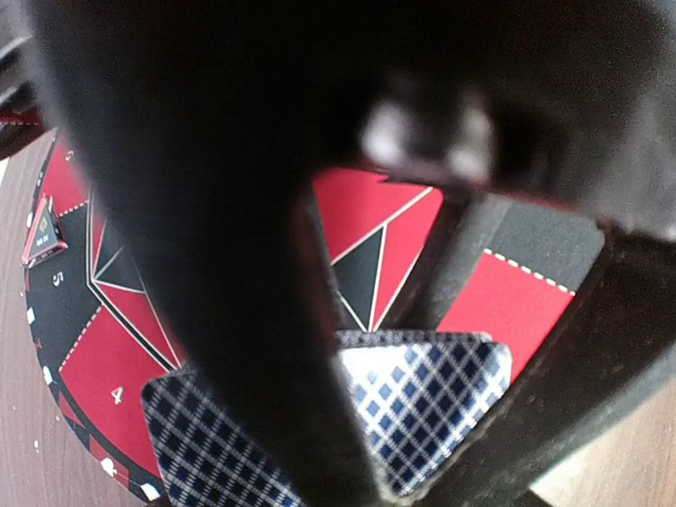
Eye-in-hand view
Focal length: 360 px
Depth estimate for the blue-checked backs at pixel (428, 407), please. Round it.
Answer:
6 cm.
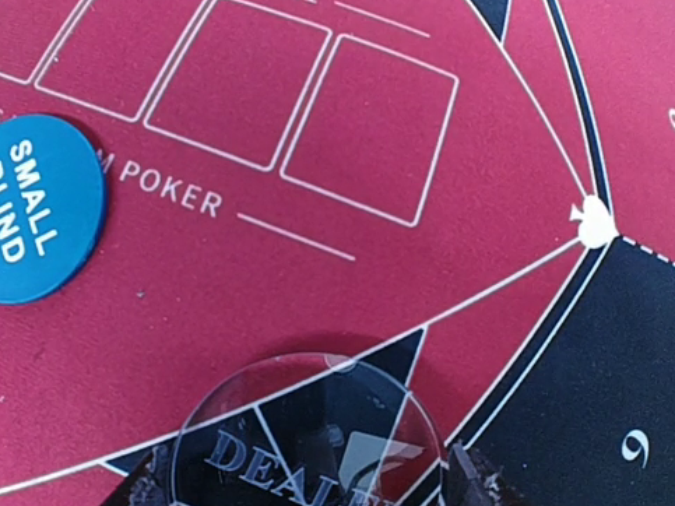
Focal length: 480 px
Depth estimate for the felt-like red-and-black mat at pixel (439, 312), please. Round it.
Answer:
11 cm.
